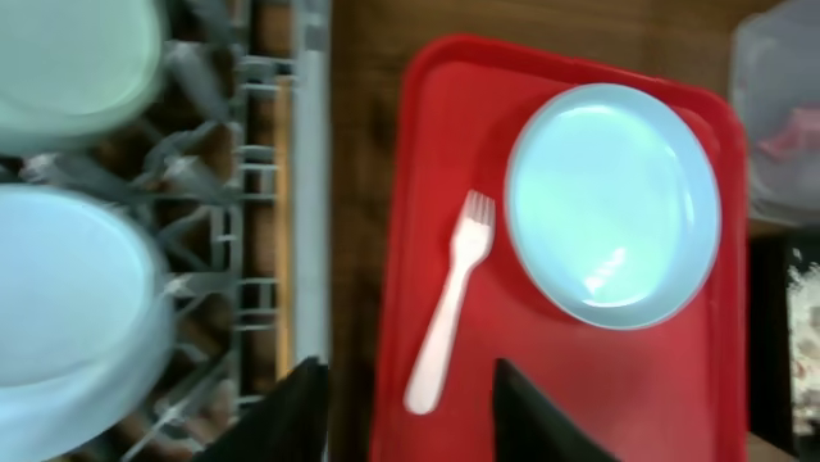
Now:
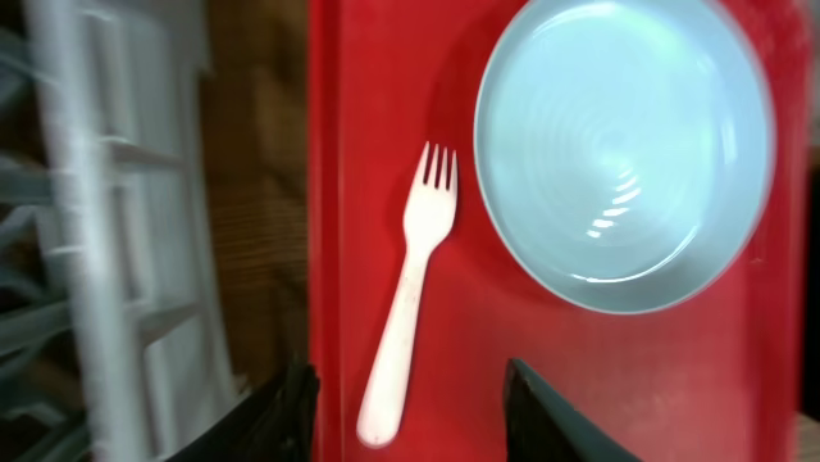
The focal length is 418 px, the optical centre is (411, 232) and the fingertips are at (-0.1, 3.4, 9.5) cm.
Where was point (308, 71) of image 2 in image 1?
[393, 133]
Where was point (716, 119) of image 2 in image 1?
[680, 194]
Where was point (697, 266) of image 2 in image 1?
[666, 299]
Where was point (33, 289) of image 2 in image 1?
[201, 263]
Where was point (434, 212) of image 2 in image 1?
[473, 240]
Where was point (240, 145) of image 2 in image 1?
[342, 180]
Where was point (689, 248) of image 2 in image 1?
[661, 286]
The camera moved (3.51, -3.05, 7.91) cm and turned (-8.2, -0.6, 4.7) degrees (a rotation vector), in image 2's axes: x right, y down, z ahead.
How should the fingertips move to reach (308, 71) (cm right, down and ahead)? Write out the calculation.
In image 1: (393, 133)
Lens distortion: small
Without the rotation = (393, 133) rotated by (8.2, 0.6, -4.7) degrees = (386, 69)
Disparity in x = 386 − 308 = 78 px
Pixels from centre = 386 − 411 = -25 px
Depth = (focal length × move right − pixels from centre × move ahead) ÷ disparity = (418 × 3.51 − (-25) × 7.91) ÷ 78 = (1467.18 − (-197.75)) ÷ 78 = 1664.93 ÷ 78 = 21.3 cm
Right of the camera = (x − centre x) × depth ÷ focal length = (308 − 411) × 21.3 ÷ 418 = -5.2 cm
Down from the camera = (y − centre y) × depth ÷ focal length = (71 − 232) × 21.3 ÷ 418 = -8.2 cm
Offset = (right, down, depth) − fingertips = (-5.2, -8.2, 21.3) − (-0.1, 3.4, 9.5) = (-5.1, -11.6, 11.8) cm
Between the fingers? no
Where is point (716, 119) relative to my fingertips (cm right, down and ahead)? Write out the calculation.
In image 1: (680, 194)
Lens distortion: small
Without the rotation = (680, 194) rotated by (8.2, 0.6, -4.7) degrees = (687, 109)
Disparity in x = 687 − 716 = -29 px
Pixels from centre = 687 − 411 = 276 px
Depth = (focal length × move right − pixels from centre × move ahead) ÷ disparity = (418 × 3.51 − 276 × 7.91) ÷ (-29) = (1467.18 − 2183.16) ÷ (-29) = -715.98 ÷ (-29) = 24.7 cm
Right of the camera ≈ 18.3 cm
Down from the camera ≈ -6.8 cm
Offset = (right, down, depth) − fingertips = (18.3, -6.8, 24.7) − (-0.1, 3.4, 9.5) = (18.4, -10.2, 15.2) cm
Between the fingers? no
